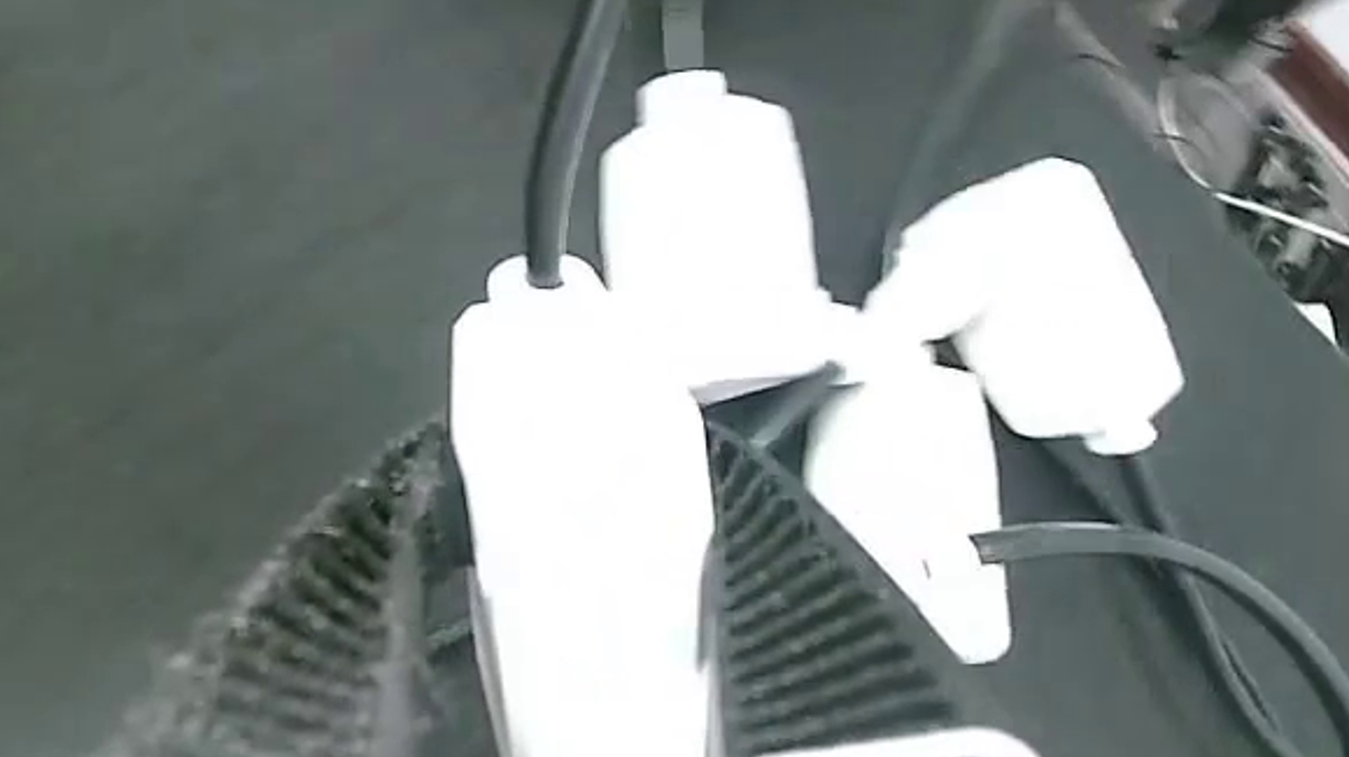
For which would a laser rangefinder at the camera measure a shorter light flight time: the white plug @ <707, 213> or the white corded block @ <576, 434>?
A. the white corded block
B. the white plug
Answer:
A
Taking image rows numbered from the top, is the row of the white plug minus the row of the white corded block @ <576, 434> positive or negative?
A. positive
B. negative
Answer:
B
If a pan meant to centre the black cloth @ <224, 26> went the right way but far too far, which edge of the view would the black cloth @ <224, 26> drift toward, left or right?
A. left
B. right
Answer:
B
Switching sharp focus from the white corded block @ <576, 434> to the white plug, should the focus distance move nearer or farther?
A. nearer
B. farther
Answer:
B
